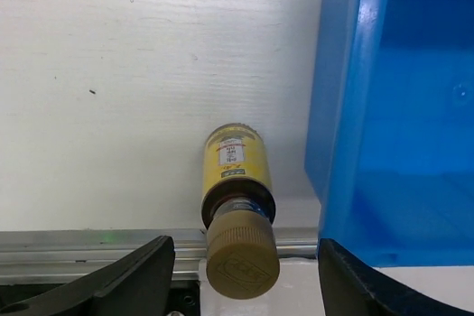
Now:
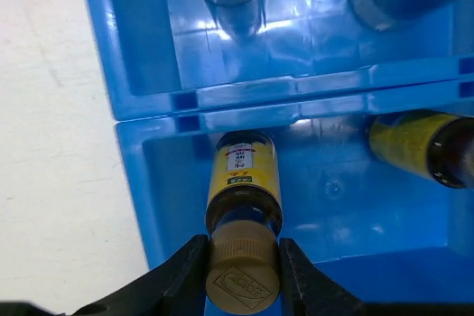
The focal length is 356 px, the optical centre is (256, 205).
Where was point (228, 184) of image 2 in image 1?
moved
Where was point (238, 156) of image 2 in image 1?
moved
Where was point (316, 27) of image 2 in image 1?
out of view
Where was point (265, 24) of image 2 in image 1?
out of view
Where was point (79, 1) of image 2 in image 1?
out of view
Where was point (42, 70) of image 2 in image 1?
out of view
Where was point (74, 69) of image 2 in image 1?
out of view
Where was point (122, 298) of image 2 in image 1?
on the gripper
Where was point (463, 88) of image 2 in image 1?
out of view
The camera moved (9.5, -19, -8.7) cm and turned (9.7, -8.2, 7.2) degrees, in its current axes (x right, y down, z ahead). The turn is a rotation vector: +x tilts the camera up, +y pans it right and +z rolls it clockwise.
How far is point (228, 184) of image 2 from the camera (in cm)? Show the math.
Match in image 1: it moved, so can't triangulate
Depth: about 17.0 cm
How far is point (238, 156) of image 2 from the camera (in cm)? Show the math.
Match in image 1: it moved, so can't triangulate
Depth: about 19.1 cm
